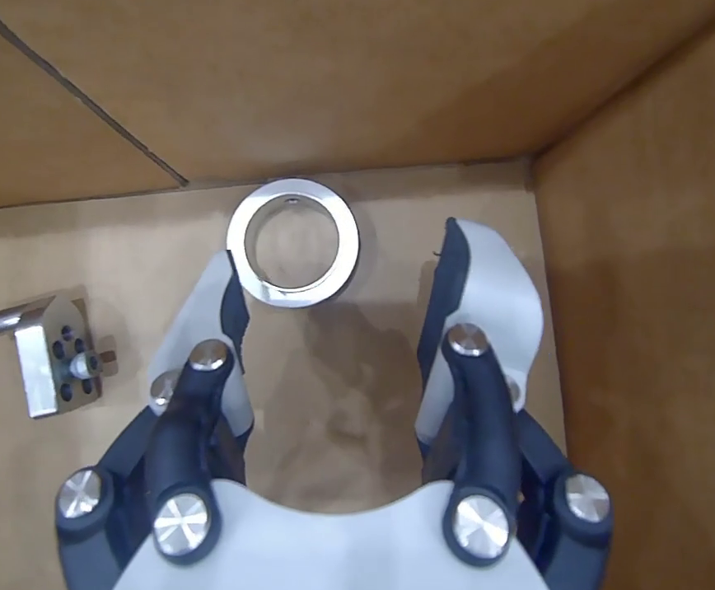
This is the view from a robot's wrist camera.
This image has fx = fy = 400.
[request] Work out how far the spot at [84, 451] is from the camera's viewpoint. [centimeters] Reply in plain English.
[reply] The camera sees the spot at [84, 451] at a depth of 15.6 centimeters.
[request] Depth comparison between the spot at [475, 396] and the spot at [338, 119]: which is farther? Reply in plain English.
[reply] Of the spot at [475, 396] and the spot at [338, 119], the camera is farther from the spot at [338, 119].
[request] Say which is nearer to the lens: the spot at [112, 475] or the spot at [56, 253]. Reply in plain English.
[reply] Of the spot at [112, 475] and the spot at [56, 253], the lower depth value goes to the spot at [112, 475].
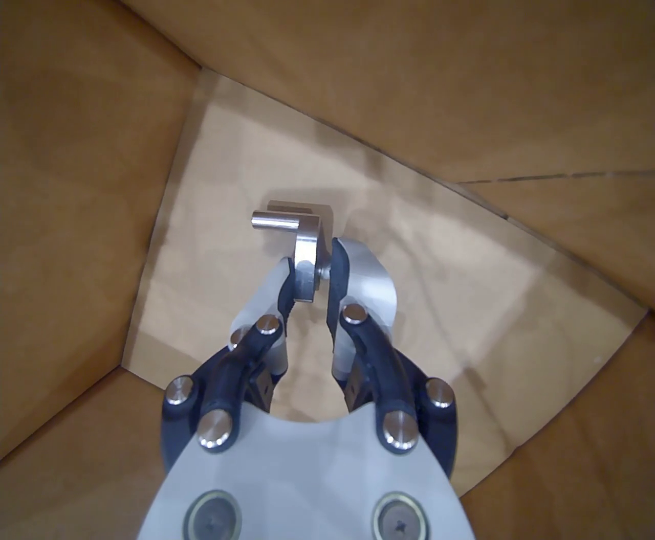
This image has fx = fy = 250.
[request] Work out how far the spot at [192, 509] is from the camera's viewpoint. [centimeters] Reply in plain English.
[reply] The camera sees the spot at [192, 509] at a depth of 4.5 centimeters.
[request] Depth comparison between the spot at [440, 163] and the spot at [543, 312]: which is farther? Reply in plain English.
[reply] Of the spot at [440, 163] and the spot at [543, 312], the camera is farther from the spot at [543, 312].
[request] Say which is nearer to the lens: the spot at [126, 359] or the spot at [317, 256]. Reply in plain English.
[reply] Of the spot at [126, 359] and the spot at [317, 256], the lower depth value goes to the spot at [317, 256].
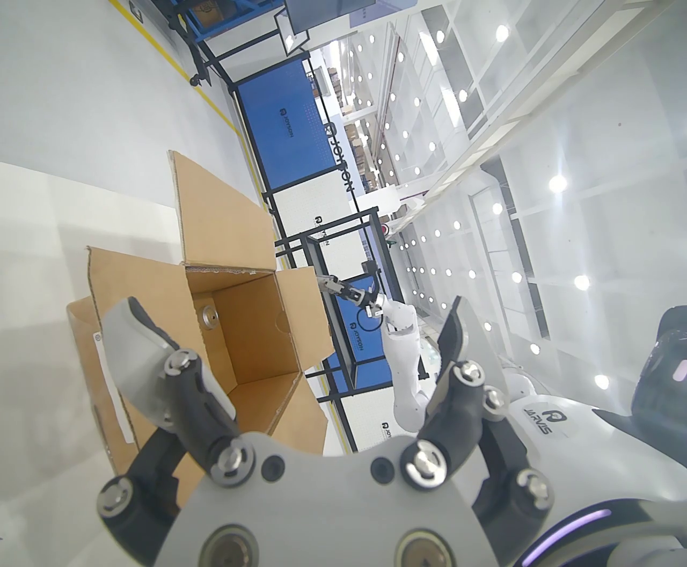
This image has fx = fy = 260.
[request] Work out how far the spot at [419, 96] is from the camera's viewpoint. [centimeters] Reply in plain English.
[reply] The camera sees the spot at [419, 96] at a depth of 490.9 centimeters.
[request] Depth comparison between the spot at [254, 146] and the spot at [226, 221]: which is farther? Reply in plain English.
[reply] Of the spot at [254, 146] and the spot at [226, 221], the camera is farther from the spot at [254, 146].
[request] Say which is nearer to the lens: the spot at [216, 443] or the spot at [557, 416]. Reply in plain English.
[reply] Of the spot at [216, 443] and the spot at [557, 416], the lower depth value goes to the spot at [216, 443].
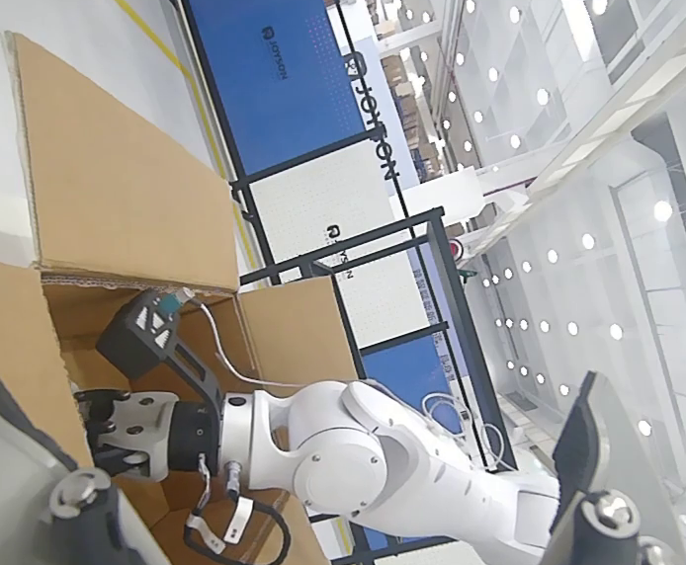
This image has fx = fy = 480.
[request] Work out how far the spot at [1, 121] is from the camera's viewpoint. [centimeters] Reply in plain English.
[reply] The camera sees the spot at [1, 121] at a depth of 149.9 centimeters.
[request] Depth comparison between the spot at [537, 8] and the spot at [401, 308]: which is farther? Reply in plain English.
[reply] Of the spot at [537, 8] and the spot at [401, 308], the camera is farther from the spot at [537, 8].
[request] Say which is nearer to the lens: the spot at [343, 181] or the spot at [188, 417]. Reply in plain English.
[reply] Of the spot at [343, 181] and the spot at [188, 417], the lower depth value goes to the spot at [188, 417].
